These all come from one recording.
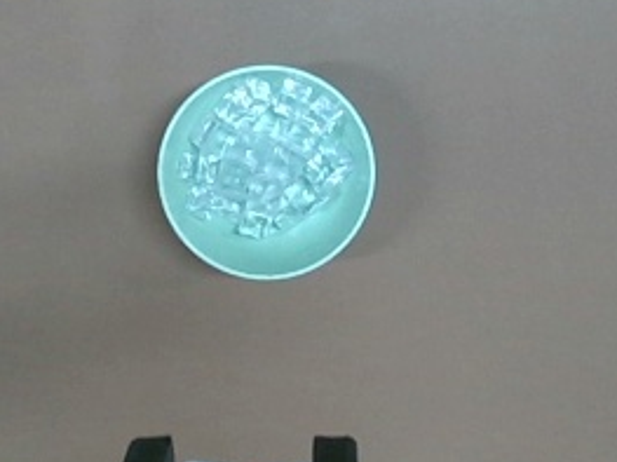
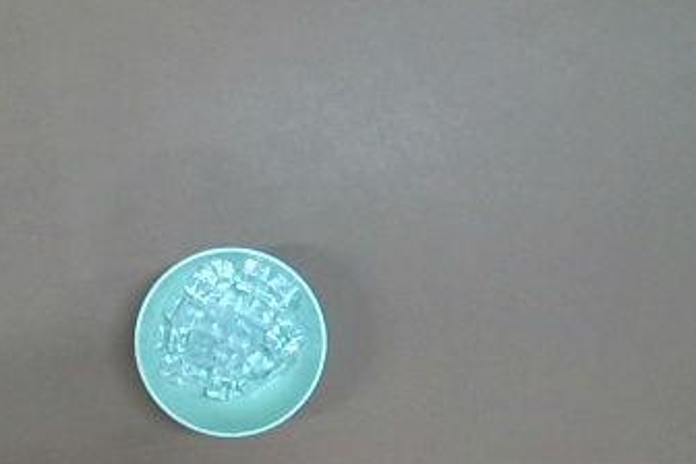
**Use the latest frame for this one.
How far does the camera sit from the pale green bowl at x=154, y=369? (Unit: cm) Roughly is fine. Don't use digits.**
Fifty-eight centimetres.

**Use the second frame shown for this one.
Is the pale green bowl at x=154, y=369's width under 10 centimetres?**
No.

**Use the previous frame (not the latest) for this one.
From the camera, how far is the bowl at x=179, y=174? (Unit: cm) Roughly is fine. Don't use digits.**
Fifty-eight centimetres.

